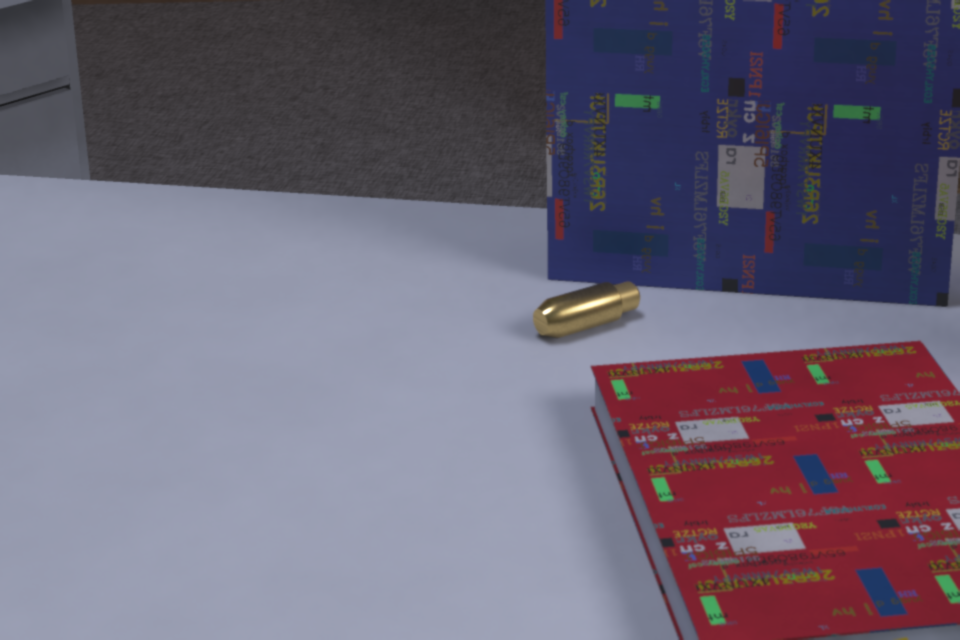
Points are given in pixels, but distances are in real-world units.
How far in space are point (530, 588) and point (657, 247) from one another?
0.278 metres

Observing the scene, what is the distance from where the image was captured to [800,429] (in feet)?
2.783

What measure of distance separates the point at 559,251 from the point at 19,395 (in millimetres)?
270

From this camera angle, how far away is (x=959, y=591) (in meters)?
0.738

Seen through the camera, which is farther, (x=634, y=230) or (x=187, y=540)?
(x=634, y=230)

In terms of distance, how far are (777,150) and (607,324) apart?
0.374 feet

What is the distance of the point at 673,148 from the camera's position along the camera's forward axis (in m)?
0.994

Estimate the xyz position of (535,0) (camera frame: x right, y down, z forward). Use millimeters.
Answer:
(99, -570, 3740)

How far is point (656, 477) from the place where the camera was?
815 mm

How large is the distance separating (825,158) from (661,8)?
104 mm

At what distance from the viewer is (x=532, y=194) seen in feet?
9.516

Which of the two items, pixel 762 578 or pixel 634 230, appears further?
pixel 634 230

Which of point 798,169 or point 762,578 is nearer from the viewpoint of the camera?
point 762,578

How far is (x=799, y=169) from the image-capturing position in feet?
3.233

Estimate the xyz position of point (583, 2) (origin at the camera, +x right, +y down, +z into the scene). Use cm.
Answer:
(4.8, -14.7, 97.3)

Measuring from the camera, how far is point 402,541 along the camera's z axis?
816 millimetres

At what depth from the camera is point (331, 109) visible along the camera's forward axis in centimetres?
323.6
